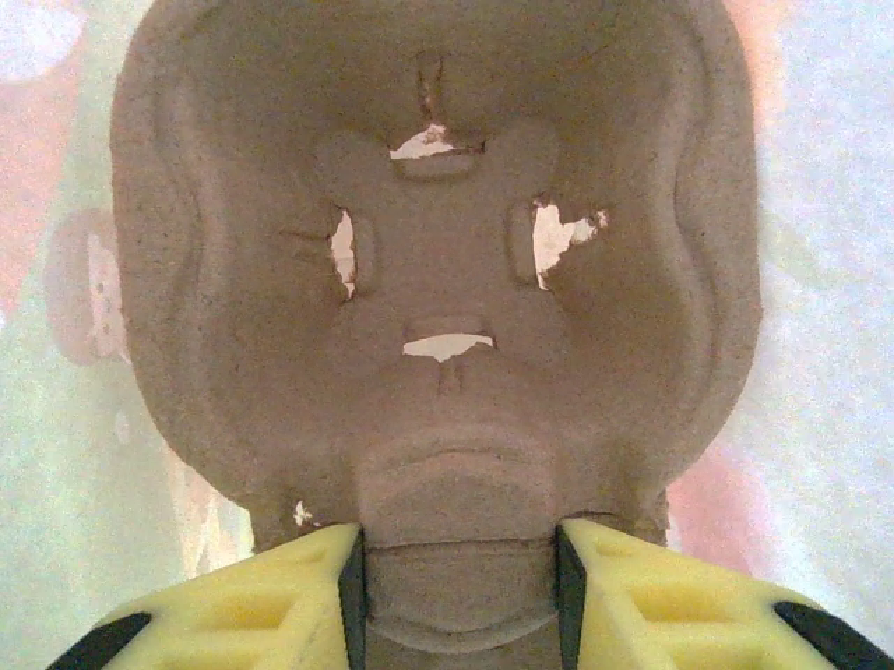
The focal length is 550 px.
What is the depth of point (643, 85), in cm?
9.2
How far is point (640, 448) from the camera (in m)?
0.09
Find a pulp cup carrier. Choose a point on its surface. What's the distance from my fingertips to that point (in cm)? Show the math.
Where the fingertips would meet: at (461, 548), depth: about 9.3 cm
Pulp cup carrier: at (440, 279), depth: about 12.1 cm
Ahead = object depth - fingertip depth = 12.1 - 9.3 = 2.8 cm
Right of the fingertips: about -0.4 cm
Down from the fingertips: about -4.9 cm
Total distance = sqrt(ahead^2 + right^2 + down^2) = sqrt(2.8^2 + (-0.4)^2 + (-4.9)^2) = 5.7 cm
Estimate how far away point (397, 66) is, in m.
0.10
